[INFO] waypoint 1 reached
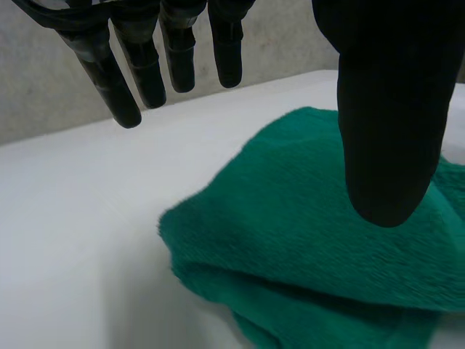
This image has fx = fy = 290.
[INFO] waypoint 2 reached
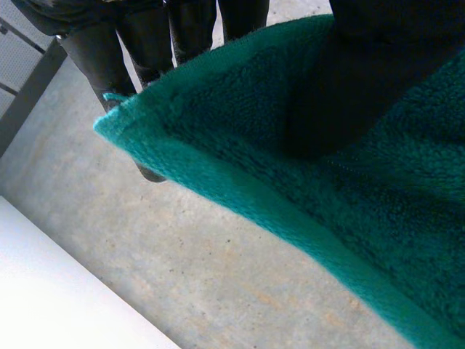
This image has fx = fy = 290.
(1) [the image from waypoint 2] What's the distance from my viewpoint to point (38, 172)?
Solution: Approximately 103.4 centimetres
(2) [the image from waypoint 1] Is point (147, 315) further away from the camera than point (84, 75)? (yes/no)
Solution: No
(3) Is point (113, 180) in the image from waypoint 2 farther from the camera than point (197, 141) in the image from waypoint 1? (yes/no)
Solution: Yes
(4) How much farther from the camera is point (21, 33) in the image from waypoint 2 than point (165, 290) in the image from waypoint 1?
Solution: 78.8 centimetres
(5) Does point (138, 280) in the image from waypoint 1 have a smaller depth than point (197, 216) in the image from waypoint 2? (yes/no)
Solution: Yes
